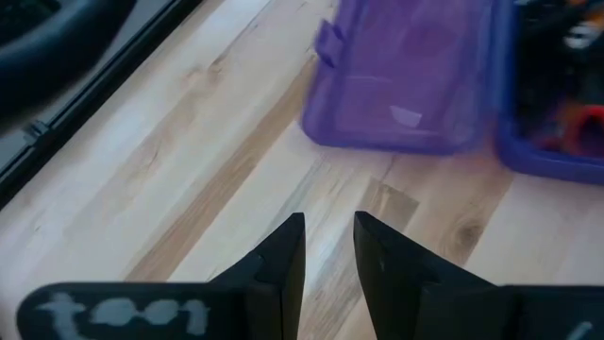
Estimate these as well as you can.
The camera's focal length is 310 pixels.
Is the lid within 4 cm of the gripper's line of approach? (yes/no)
No.

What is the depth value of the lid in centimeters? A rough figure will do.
In camera coordinates, the lid has a depth of 26 cm.

